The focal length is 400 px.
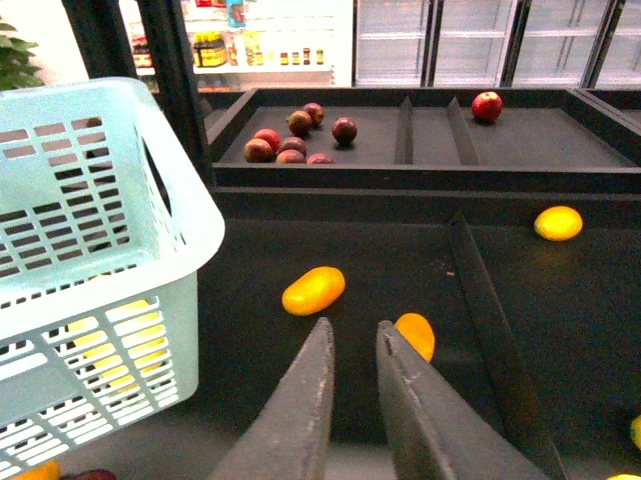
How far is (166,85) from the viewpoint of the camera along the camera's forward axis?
2.663 ft

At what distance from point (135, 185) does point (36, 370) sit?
23.5 cm

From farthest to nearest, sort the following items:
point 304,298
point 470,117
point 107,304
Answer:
point 470,117, point 304,298, point 107,304

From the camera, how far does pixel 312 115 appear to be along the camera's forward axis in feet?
4.29

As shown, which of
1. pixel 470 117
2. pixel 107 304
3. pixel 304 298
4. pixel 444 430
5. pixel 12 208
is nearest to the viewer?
pixel 444 430

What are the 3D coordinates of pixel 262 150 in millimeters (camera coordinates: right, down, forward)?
(-153, -250, 1054)

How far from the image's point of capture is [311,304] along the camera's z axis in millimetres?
646

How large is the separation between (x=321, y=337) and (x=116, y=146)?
370 millimetres

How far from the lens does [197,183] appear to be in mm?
248

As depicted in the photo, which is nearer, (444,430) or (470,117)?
(444,430)

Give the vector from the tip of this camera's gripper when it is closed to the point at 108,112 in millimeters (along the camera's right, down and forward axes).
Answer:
(-204, -145, 265)

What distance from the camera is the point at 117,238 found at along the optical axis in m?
0.43

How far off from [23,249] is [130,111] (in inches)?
6.93

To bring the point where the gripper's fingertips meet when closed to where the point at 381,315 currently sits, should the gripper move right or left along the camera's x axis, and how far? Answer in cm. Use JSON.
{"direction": "right", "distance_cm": 9.2}

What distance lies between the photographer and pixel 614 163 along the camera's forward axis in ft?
3.50

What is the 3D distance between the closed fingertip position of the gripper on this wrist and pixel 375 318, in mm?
571

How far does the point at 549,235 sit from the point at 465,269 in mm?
226

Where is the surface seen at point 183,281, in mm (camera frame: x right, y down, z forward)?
(-70, 19, 204)

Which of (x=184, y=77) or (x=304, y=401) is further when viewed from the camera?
(x=184, y=77)

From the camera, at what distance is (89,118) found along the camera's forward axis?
1.191 feet

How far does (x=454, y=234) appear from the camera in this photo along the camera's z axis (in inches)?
32.04

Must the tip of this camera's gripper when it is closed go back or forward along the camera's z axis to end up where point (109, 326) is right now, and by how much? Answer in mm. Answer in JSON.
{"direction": "forward", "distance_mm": 112}

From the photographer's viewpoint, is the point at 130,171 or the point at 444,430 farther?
the point at 130,171

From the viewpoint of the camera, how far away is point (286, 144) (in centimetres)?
107.6

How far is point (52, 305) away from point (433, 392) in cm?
17.1

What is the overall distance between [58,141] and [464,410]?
16.20 inches

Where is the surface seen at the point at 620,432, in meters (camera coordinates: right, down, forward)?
(0.052, 0.032, 0.068)
